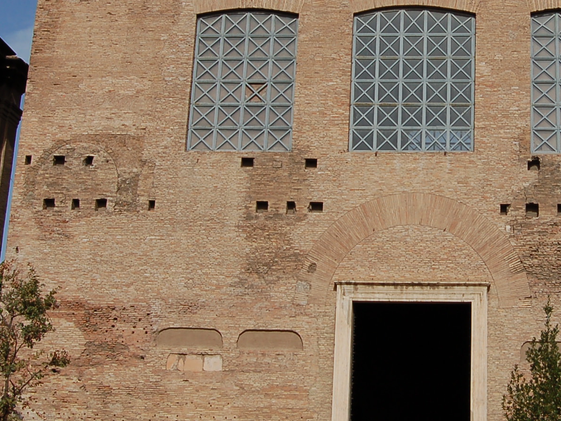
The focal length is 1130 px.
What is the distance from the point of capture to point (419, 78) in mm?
18536

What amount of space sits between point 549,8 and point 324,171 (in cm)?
466

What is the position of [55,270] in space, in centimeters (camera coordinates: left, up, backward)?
(352, -93, -1869)

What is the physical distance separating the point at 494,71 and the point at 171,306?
20.9 feet

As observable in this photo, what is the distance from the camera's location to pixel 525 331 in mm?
17030

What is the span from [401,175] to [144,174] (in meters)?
4.18

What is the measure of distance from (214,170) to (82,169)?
2.21 m

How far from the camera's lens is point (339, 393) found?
56.8 ft

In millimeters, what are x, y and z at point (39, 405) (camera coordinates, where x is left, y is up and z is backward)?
(3633, -2951, -18179)

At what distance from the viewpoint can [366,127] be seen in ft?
60.4

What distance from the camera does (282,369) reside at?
17.6 m

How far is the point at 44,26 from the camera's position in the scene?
1994 cm

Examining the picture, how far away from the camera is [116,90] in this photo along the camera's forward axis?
63.3ft

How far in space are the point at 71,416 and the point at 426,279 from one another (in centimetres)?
578

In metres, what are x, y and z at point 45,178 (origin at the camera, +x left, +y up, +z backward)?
(3.79, 0.54, -19.14)

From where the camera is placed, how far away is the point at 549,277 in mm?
17186

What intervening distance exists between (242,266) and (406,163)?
3.06 meters

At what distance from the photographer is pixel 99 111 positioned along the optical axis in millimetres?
19255
